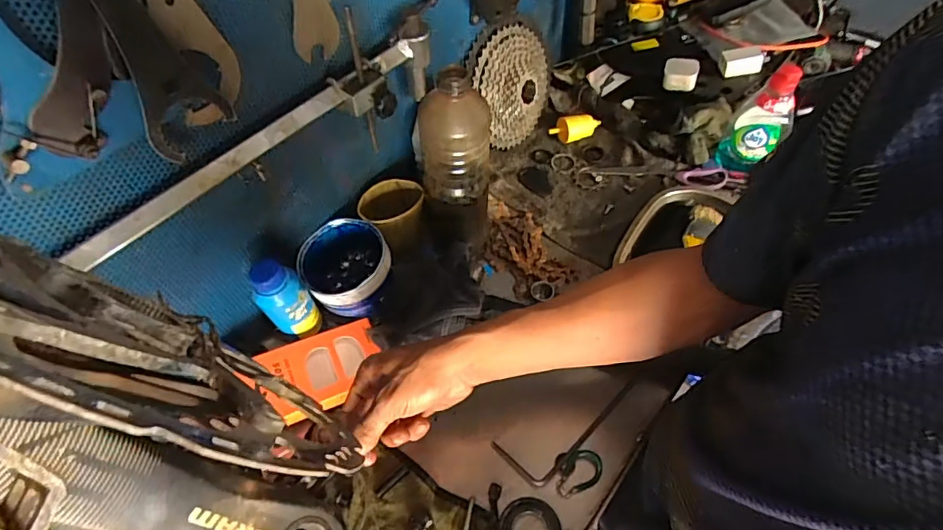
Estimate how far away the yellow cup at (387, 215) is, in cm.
64.3
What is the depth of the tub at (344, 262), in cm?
59.3
